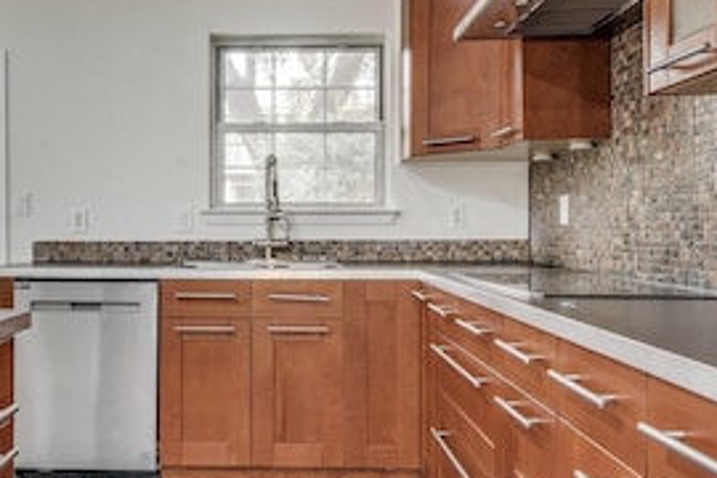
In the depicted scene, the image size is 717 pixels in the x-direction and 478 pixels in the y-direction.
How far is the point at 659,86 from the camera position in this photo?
71.3 inches

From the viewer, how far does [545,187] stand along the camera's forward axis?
360cm

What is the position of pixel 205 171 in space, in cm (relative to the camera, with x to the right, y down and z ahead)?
(-78, -34, 366)

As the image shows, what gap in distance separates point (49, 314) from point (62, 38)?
1.46m

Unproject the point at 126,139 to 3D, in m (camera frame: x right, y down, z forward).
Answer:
(-1.19, -0.51, 3.63)

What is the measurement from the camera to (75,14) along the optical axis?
360 centimetres

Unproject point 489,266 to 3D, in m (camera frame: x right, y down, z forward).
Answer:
(0.56, 0.12, 3.43)

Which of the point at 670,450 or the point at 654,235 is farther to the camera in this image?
the point at 654,235

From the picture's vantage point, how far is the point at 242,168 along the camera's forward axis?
3745mm

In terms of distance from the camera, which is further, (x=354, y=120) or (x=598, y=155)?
(x=354, y=120)

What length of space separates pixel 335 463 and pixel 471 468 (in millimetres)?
934

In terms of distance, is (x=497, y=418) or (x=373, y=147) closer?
(x=497, y=418)

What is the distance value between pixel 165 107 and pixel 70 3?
0.73 meters

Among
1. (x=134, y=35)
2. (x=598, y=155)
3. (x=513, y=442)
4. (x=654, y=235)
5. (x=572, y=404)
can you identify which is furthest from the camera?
(x=134, y=35)

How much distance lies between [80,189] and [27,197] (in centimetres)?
27

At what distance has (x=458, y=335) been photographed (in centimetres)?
252

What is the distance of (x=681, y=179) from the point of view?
2365mm

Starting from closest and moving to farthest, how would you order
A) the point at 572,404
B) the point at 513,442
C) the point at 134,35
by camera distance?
the point at 572,404 < the point at 513,442 < the point at 134,35

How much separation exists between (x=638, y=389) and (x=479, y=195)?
262 cm

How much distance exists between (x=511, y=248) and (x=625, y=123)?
46.2 inches

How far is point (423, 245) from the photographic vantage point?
3.77 metres

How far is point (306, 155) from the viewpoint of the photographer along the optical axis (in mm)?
3782

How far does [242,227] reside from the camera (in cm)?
370
